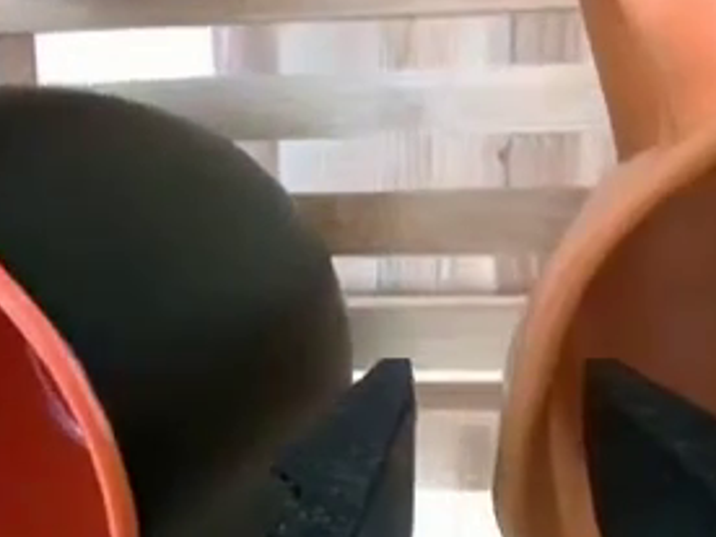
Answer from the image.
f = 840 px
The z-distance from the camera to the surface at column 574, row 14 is 8 in.
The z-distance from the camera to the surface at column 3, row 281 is 3 in.
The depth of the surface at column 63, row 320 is 4 in.
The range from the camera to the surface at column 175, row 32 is 8 in.
